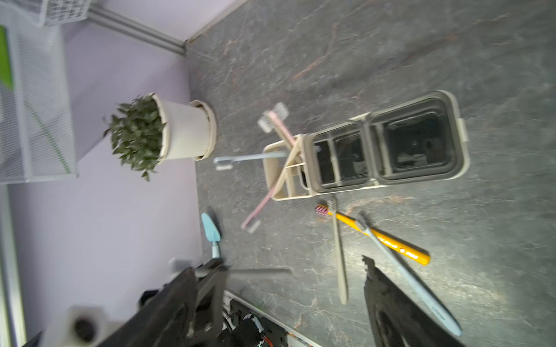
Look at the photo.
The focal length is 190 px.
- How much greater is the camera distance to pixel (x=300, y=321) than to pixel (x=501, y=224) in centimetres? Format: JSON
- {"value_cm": 19.1}
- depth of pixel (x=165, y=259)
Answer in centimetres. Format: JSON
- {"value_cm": 61.6}
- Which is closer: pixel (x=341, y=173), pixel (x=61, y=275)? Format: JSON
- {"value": "pixel (x=341, y=173)"}
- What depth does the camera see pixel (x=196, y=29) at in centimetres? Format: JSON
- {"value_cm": 56.1}
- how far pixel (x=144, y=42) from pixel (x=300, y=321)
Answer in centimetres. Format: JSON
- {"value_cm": 79.7}
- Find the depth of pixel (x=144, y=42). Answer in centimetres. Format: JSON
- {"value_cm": 56.2}
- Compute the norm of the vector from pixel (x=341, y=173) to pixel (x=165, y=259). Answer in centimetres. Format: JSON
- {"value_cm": 60.8}
